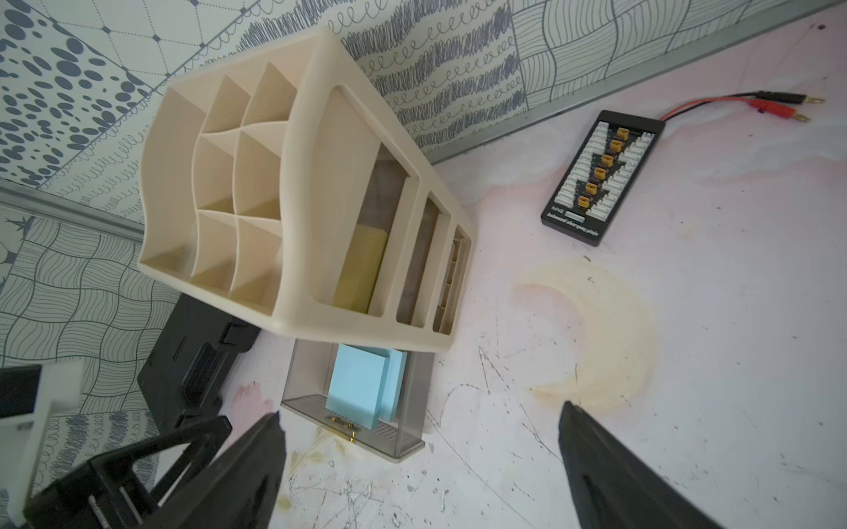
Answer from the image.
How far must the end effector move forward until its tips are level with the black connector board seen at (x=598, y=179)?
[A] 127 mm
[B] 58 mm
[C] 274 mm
C
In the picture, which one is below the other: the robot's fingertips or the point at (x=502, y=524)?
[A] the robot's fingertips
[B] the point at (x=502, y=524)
B
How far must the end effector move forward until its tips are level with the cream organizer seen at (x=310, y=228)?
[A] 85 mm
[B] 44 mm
A
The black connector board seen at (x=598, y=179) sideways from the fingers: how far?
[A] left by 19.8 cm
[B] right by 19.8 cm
B
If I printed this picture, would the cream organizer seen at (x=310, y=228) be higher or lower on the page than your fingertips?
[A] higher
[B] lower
A
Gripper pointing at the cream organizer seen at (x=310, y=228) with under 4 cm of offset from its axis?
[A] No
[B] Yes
A
